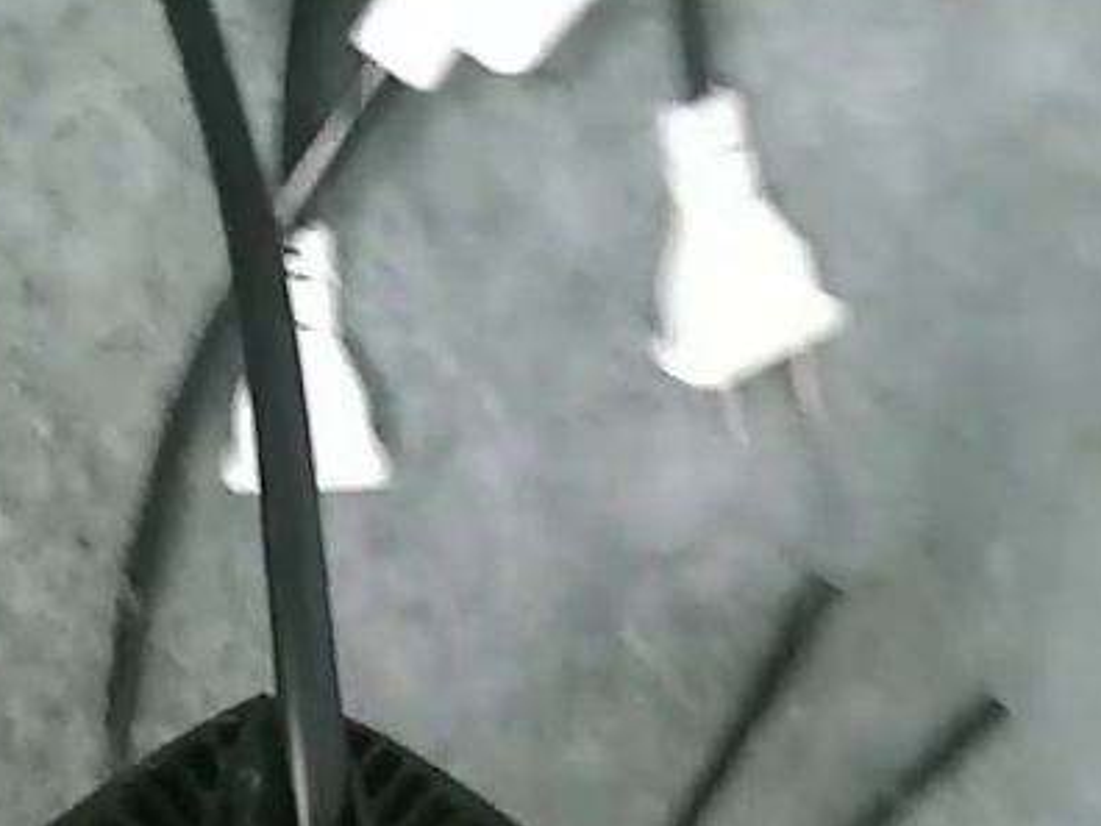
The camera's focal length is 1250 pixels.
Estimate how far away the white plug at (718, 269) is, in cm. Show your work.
Physical span ≈ 3.8 cm
Edges: (662, 153), (766, 368)
Apparent span = √((766 - 662)² + (368 - 153)²) = 239 px
Depth = focal length · physical span / apparent span = 1250 · 3.8 / 239 = 19.9 cm
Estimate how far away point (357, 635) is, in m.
0.214
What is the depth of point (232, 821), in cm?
11.6
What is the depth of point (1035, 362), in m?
0.200
